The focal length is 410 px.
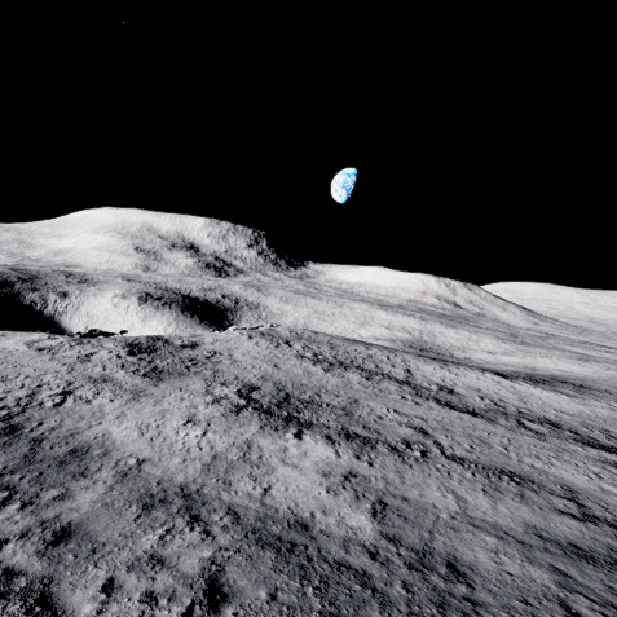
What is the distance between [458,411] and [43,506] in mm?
24725

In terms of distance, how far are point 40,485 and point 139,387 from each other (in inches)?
500

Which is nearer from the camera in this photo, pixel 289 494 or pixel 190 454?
pixel 289 494

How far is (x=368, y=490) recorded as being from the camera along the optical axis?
1385 cm

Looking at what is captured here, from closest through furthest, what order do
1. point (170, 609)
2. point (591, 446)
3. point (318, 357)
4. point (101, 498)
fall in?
1. point (170, 609)
2. point (101, 498)
3. point (591, 446)
4. point (318, 357)

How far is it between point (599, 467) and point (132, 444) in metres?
21.5

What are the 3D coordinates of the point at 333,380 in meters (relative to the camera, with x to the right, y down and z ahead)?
(1.98, 5.96, 32.83)

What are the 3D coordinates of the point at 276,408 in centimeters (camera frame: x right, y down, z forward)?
(-180, 569, 2298)

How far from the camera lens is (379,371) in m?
38.8

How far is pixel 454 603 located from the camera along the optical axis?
8213mm

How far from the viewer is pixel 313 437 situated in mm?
18659

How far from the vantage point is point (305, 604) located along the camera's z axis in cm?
754

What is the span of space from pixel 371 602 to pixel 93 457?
10.5 metres

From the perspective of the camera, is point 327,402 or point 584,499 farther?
point 327,402

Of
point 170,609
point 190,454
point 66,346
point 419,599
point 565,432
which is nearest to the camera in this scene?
point 170,609

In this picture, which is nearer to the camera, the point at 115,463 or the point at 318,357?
the point at 115,463

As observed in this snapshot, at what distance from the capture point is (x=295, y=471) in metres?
14.7

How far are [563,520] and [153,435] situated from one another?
15.2m

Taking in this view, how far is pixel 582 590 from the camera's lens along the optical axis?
30.3ft

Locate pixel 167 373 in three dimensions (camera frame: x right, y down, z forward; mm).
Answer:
(-9657, 4590, 28443)

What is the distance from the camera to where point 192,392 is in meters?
24.5

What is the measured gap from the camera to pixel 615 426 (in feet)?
99.7

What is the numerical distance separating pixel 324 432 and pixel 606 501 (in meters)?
11.6
